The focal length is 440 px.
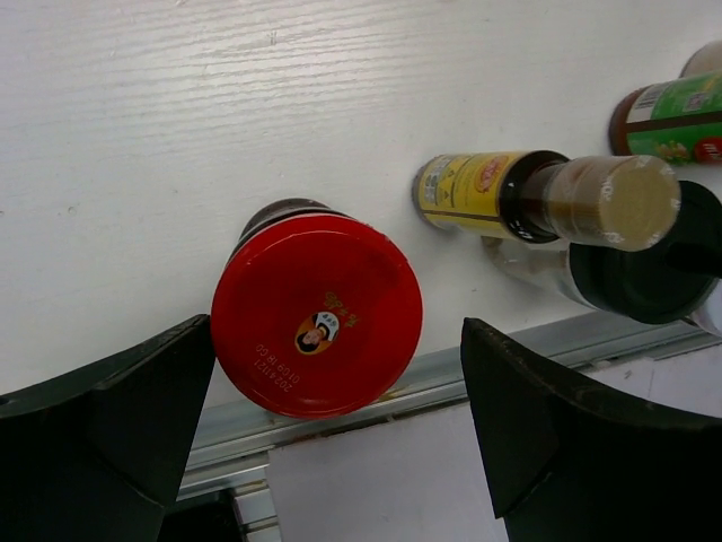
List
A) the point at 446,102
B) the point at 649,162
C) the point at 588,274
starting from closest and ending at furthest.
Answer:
the point at 649,162 → the point at 588,274 → the point at 446,102

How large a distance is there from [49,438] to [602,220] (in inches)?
5.46

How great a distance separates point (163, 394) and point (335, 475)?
8.42 inches

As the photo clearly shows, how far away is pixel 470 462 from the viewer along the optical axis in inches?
12.26

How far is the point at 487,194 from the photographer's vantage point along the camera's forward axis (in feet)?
0.59

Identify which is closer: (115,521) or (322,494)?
(115,521)

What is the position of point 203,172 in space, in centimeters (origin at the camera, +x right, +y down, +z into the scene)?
(-8.2, -5.7, 24.4)

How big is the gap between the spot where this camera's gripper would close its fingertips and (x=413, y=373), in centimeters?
16.0

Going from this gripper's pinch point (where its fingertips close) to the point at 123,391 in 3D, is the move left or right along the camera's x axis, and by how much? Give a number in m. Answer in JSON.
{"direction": "left", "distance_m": 0.043}

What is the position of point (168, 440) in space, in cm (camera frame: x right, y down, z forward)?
(-4.8, 4.3, 11.5)

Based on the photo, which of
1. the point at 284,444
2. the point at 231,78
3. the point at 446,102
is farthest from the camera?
the point at 284,444

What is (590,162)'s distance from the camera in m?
0.13

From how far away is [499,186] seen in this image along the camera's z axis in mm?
174

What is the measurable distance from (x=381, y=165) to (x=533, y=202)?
0.12 metres

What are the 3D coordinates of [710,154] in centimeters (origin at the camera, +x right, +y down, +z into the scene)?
(18.5, -6.3, 22.7)

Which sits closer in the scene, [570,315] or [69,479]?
[69,479]

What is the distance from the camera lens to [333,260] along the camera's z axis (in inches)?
5.26

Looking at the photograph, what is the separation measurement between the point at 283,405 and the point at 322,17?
0.21m

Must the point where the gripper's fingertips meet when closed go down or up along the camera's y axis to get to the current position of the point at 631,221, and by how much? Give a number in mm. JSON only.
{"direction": "up", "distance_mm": 32}

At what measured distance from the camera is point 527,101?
0.886ft

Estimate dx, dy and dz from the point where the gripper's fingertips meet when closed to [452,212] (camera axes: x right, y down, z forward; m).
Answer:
(0.055, -0.047, 0.068)

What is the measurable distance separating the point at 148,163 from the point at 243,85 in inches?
2.61

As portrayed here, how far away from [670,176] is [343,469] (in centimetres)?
25.1

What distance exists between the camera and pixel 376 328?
0.14 m

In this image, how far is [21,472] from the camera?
2.60 inches

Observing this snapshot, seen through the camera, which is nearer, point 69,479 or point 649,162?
point 69,479

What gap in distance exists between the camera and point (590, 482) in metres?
0.07
